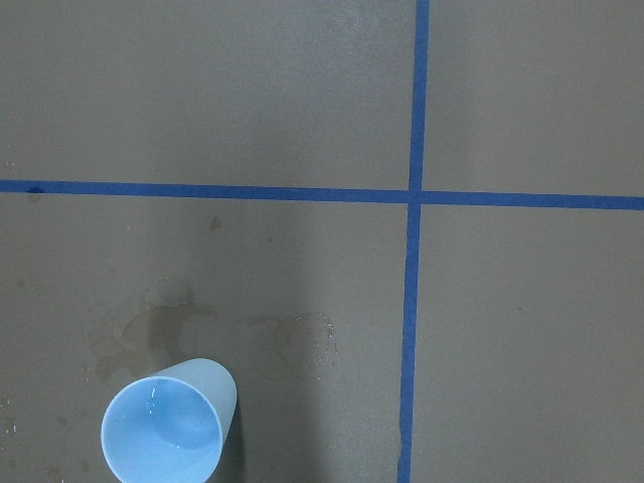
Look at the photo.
1. Guess how far point (578, 335) is from the lens. [centimetres] Return JSON.
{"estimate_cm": 35.6}
2. Tell me the distance between point (162, 15) and point (147, 18). [centimetres] Return JSON.
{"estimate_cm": 1.3}
3. is point (221, 29) closer than 70 centimetres to the camera
Return JSON.
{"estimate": true}
4. Report the depth value at point (389, 360). [centimetres] Return JSON.
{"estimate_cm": 36.4}
5. How far would I have to move to get from point (280, 247) to point (578, 335) in a straight line? [centimetres] Return JSON.
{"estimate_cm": 24.0}
